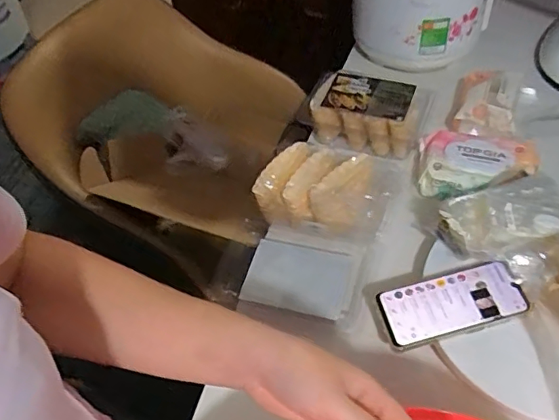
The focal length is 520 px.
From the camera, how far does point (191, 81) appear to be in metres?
1.200

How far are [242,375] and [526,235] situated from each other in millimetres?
387

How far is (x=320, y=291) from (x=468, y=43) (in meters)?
0.556

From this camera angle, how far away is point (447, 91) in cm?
102.8

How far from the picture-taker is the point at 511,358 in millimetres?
548

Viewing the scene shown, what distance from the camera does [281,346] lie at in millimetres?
356

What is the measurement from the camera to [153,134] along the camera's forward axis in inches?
42.49

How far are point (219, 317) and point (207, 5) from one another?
4.410ft

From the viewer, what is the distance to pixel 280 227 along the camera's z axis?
0.729 metres

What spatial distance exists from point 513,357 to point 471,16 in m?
0.606

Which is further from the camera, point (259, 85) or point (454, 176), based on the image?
point (259, 85)

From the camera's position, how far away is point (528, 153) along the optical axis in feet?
2.415

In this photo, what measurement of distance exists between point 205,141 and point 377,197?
1.577 feet

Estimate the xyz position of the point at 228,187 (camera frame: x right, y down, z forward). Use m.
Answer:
(-0.096, -0.041, 1.014)

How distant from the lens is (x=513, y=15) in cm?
107.1

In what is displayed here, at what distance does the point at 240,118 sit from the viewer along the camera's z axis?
1190 mm

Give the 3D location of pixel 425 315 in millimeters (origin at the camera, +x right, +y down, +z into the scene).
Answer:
(168, 121, 584)

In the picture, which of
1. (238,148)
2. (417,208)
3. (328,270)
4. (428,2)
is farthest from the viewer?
(238,148)

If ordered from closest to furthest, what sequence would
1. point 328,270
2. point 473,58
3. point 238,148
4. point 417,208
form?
point 328,270 < point 417,208 < point 473,58 < point 238,148

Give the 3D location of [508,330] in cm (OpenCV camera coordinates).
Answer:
(26.0, 13.7, 56.8)

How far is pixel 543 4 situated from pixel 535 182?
67.0 cm

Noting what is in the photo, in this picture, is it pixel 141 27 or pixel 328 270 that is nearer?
pixel 328 270

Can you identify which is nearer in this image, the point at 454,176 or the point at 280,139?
the point at 454,176
